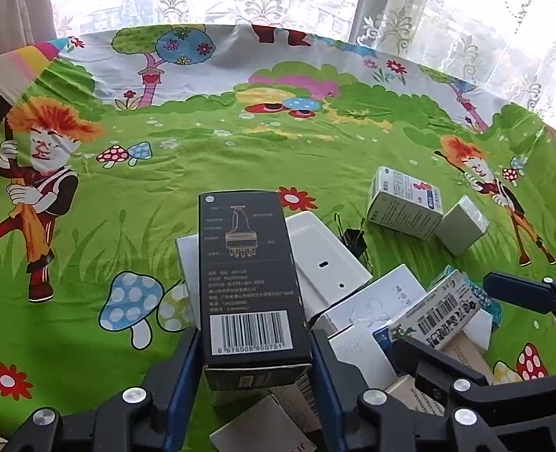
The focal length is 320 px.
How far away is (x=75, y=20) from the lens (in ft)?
1.315

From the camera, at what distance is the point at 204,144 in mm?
339

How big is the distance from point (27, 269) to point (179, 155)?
0.193 meters

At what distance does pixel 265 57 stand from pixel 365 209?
345 mm

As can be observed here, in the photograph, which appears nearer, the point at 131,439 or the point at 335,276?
the point at 131,439

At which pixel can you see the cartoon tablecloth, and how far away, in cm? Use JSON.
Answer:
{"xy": [155, 166], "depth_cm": 30.5}

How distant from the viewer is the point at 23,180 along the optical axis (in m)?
0.249

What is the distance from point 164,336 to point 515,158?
0.591m

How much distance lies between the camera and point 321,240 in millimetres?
240

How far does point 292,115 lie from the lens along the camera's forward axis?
1.343 ft

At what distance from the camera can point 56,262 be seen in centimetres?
21.6

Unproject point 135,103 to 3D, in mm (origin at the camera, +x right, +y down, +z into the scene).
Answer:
(-195, -176, 386)

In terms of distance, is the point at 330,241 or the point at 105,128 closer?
the point at 330,241

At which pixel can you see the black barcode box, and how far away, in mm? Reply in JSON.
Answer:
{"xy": [248, 278], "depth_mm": 118}

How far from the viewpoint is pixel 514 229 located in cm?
34.6

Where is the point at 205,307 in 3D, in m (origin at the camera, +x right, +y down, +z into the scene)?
(-0.026, 0.029, 0.109)

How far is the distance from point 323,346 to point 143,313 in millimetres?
154

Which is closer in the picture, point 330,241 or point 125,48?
point 330,241

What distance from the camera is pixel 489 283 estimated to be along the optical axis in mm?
176
